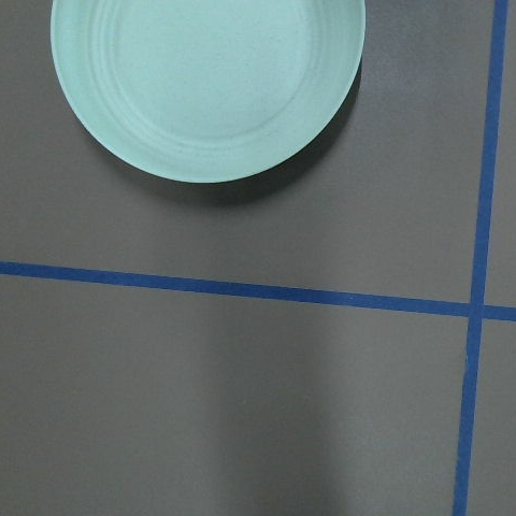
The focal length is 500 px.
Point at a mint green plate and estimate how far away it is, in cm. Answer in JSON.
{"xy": [198, 90], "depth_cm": 37.8}
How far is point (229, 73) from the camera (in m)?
0.377
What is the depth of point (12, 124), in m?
0.393
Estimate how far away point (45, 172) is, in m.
0.390
